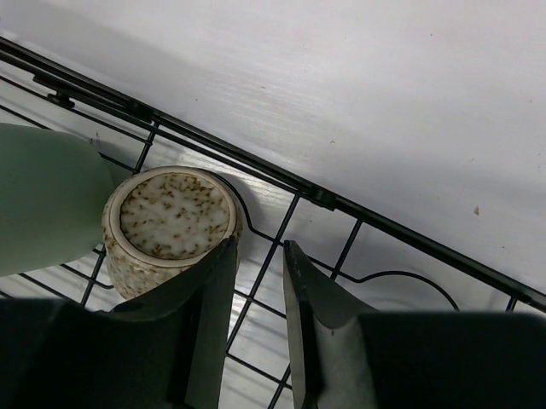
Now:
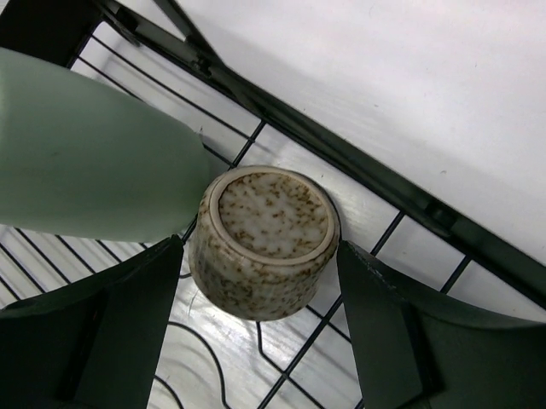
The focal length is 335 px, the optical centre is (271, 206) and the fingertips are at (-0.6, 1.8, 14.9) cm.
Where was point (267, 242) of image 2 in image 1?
[183, 244]
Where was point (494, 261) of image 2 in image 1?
[379, 221]
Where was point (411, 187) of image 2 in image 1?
[297, 176]
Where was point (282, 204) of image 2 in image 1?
[180, 202]
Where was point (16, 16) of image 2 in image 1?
out of view
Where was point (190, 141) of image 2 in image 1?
[86, 155]
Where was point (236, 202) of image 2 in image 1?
[137, 220]
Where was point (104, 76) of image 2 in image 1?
out of view
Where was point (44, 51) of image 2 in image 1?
out of view
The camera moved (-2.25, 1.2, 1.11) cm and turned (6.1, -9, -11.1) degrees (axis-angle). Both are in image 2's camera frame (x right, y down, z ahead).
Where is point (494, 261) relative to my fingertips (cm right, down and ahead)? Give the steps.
In image 1: (379, 221)
Lens distortion: small
With the camera's turn undone = (379, 221) rotated by (-6.1, 9, 11.1) degrees = (433, 287)
Disparity in x = 433 - 494 = -61 px
Pixels from centre = 433 - 271 = 162 px
Depth = (focal length * move right - pixels from centre * move ahead) / disparity = (335 * (-2.25) - 162 * 1.11) / (-61) = (-753.75 - 179.82) / (-61) = -933.57 / (-61) = 15.3 cm
Right of the camera = (x - centre x) * depth / focal length = (494 - 271) * 15.3 / 335 = 10.2 cm
Down from the camera = (y - centre y) * depth / focal length = (261 - 206) * 15.3 / 335 = 2.5 cm
From the fingertips = (right, down, depth) - fingertips = (10.2, 2.5, 15.3) - (-0.6, 1.8, 14.9) = (10.8, 0.7, 0.4) cm
Would closing now pinch that exact spot? no
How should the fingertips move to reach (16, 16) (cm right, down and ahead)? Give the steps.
In image 1: out of view, so can't triangulate
Depth by eye ≈ 19.9 cm
Right of the camera ≈ -15.3 cm
Down from the camera ≈ -11.4 cm
From the fingertips = (right, down, depth) - fingertips = (-15.3, -11.4, 19.9) - (-0.6, 1.8, 14.9) = (-14.7, -13.2, 5.0) cm
Would closing now pinch that exact spot? no
